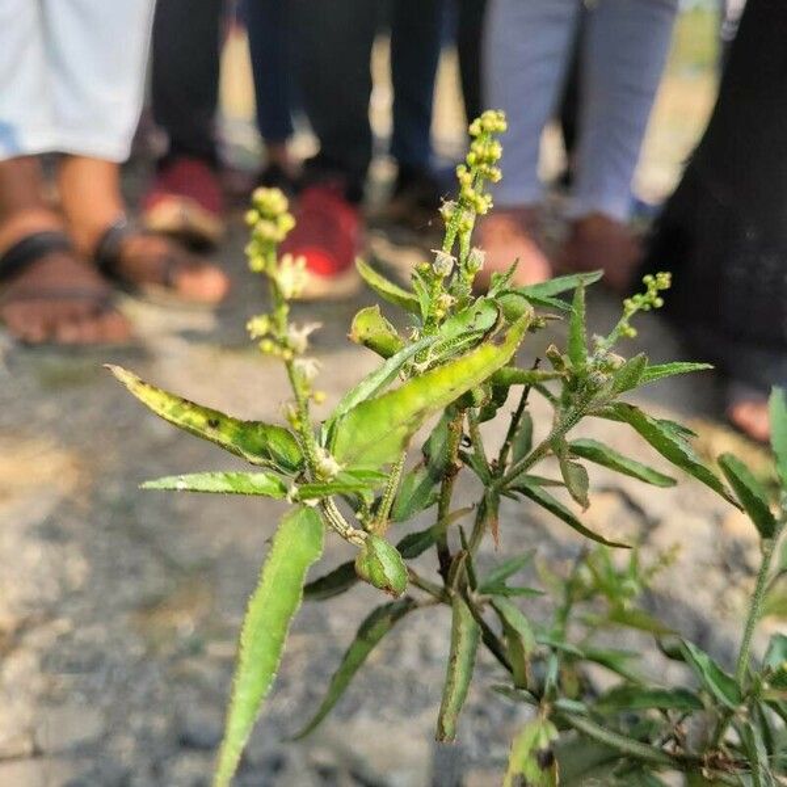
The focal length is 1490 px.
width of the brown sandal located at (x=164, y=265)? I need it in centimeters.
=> 7.6
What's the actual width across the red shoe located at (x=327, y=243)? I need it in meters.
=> 0.096
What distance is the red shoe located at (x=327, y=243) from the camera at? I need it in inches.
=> 71.9
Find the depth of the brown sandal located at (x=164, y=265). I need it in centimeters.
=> 173.7
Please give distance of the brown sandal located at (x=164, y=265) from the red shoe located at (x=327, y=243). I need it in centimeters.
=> 20.9
